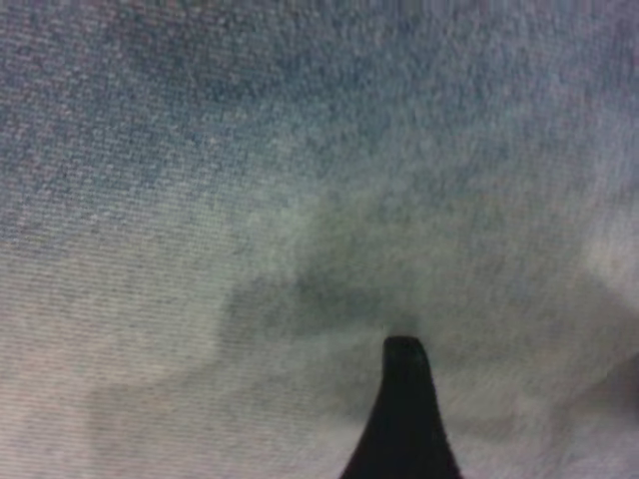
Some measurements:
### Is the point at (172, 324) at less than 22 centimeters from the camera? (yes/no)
Yes

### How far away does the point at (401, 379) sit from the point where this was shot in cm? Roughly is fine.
About 11 centimeters

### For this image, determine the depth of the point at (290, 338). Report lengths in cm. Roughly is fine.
About 12 centimeters

